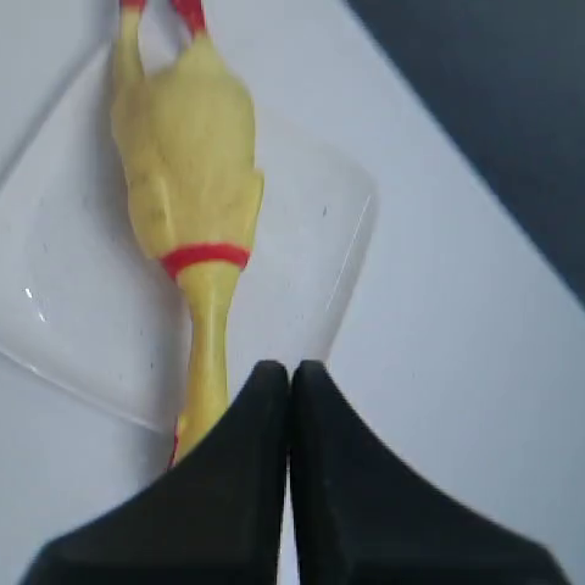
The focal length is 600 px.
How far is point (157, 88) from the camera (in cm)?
35.5
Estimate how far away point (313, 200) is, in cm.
45.2
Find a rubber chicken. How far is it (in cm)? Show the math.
Position in the image: (193, 171)
Edges: (135, 234), (259, 211)
Size in pixels = sqrt((259 - 135)**2 + (234 - 211)**2) = 126 px
Actual size ~ 7.4 cm
Depth = focal length * actual size / size in pixels = 600 * 7.4 / 126 = 35.2 cm
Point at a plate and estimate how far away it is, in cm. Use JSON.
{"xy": [40, 280], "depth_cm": 37.4}
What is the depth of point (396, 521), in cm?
6.3
